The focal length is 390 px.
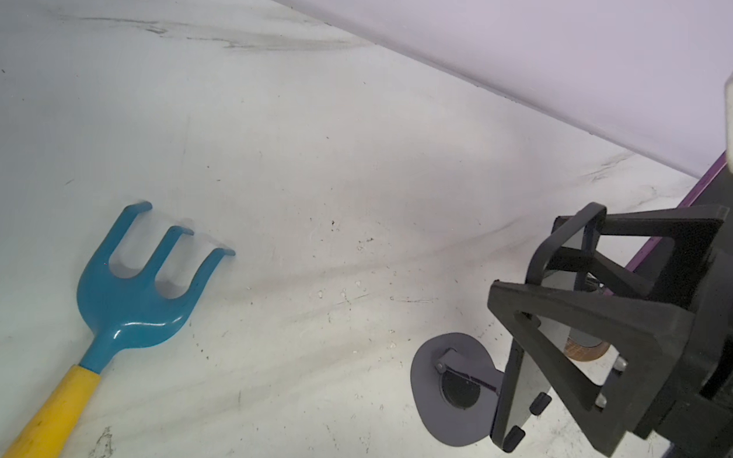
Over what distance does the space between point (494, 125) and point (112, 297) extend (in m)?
0.40

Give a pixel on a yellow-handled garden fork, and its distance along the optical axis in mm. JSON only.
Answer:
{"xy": [134, 307], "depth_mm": 250}

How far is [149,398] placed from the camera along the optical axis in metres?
0.25

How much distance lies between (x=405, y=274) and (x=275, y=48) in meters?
0.24

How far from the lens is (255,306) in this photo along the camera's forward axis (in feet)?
0.96

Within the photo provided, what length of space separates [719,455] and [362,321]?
0.735 ft

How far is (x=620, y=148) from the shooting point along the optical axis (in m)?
0.52

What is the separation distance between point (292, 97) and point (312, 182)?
86mm

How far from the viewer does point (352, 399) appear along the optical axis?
284 mm

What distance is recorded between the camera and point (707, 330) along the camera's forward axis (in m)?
0.12

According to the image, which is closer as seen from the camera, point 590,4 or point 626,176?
point 590,4

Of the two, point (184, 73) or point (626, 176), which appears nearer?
point (184, 73)

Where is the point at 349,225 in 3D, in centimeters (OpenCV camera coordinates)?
(-1.4, -0.2, 34.6)

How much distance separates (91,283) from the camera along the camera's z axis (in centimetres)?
25.3

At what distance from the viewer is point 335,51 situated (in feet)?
1.40

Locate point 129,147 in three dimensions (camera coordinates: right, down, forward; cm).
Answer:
(-18.0, -5.7, 31.5)

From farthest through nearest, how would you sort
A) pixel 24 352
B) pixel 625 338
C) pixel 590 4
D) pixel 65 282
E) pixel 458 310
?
pixel 590 4, pixel 458 310, pixel 65 282, pixel 24 352, pixel 625 338

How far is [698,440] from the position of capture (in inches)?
5.16
